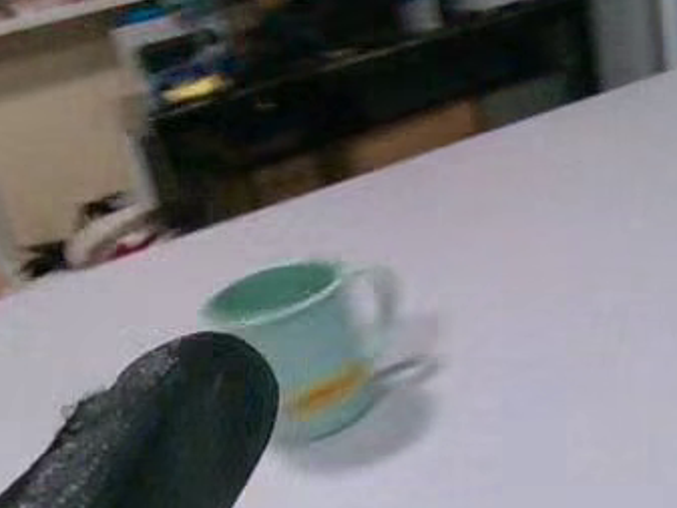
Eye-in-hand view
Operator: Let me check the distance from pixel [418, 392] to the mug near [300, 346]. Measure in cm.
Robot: about 7.7 centimetres
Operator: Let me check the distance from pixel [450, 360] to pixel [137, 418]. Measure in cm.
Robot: about 39.2 centimetres
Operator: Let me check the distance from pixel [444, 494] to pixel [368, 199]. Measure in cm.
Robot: about 50.3 centimetres
